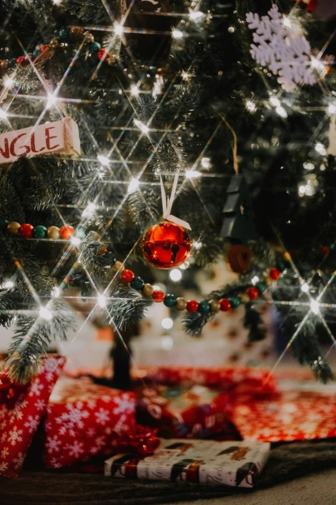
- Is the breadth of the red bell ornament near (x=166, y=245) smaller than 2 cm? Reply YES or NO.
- NO
